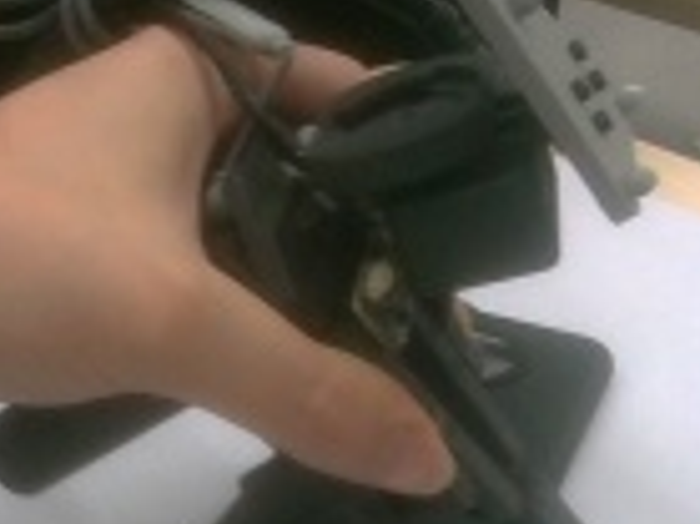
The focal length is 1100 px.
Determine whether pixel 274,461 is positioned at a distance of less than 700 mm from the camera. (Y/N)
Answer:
Y
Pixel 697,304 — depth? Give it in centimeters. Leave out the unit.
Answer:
42.6
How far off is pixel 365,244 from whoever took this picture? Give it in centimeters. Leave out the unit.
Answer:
21.0
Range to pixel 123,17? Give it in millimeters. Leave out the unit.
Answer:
217
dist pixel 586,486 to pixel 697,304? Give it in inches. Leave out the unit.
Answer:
5.0
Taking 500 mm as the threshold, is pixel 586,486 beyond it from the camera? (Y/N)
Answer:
N
